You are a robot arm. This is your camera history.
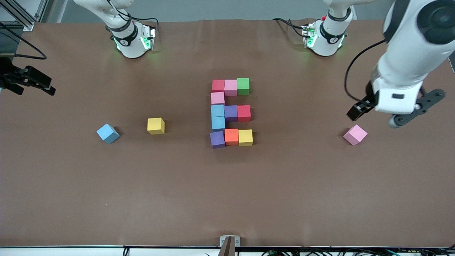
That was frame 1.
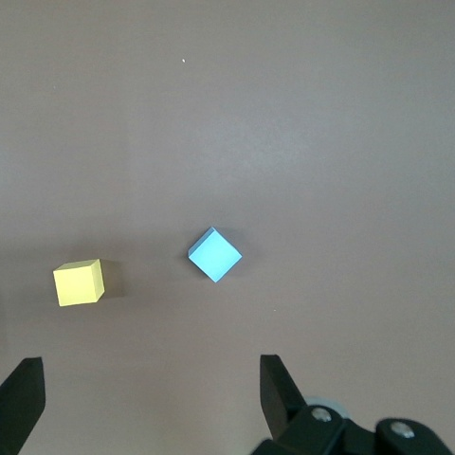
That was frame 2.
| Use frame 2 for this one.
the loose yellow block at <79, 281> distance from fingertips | 45 centimeters |
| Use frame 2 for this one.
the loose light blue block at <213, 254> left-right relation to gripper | right |
